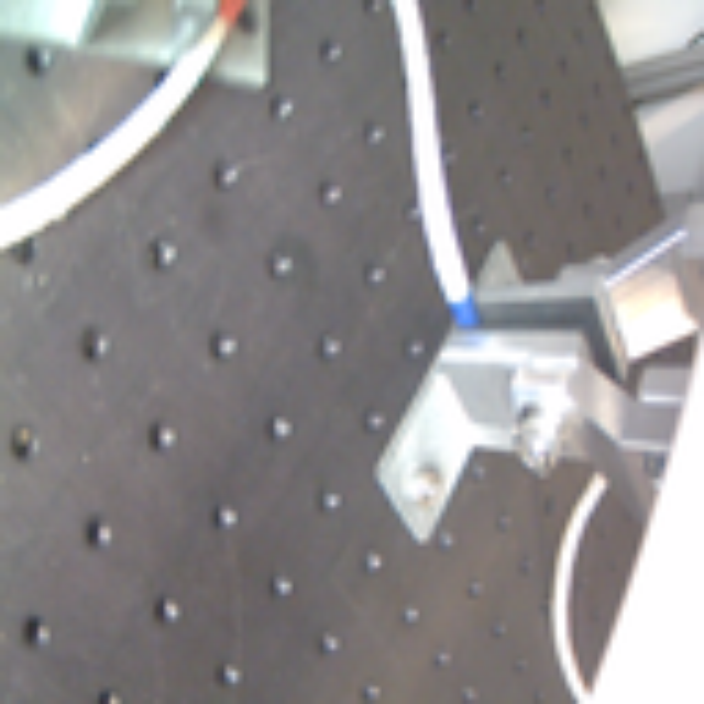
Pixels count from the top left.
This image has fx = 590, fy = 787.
Depth check: is the surface at x=79, y=464 in front of the surface at x=327, y=178 from the camera's point of view? -> yep
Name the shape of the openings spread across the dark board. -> Round
Depth of the spot at x=459, y=448 from the viewer (centimeters)? -> 20.4cm
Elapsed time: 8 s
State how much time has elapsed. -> 8 s
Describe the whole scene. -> A dark board covered in a regular grid of round holes fills most of the view, seen at a tilt. Silvery metal brackets and fittings are mounted on it at the right, with another metal piece at the top left. White cables or tubes run across the scene, and a plain white surface cuts into the lower right corner.
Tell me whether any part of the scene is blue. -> Yes, there is a blue part in view.
